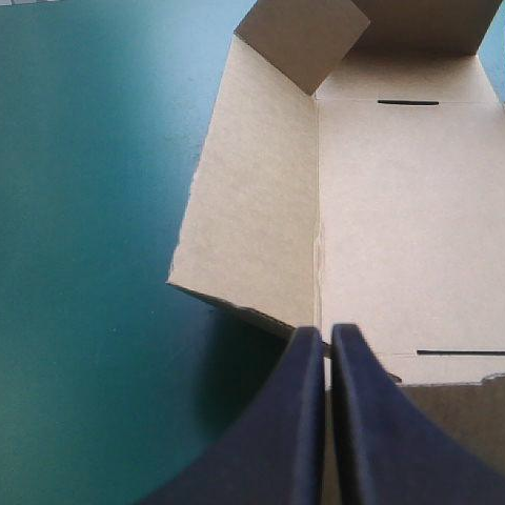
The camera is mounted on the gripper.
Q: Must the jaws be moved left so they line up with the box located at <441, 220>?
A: no
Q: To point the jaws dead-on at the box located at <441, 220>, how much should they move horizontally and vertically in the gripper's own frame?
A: Move 0.092 meters to the right and 0.064 meters down.
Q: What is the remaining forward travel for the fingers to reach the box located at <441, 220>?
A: The box located at <441, 220>: 0.269 meters.
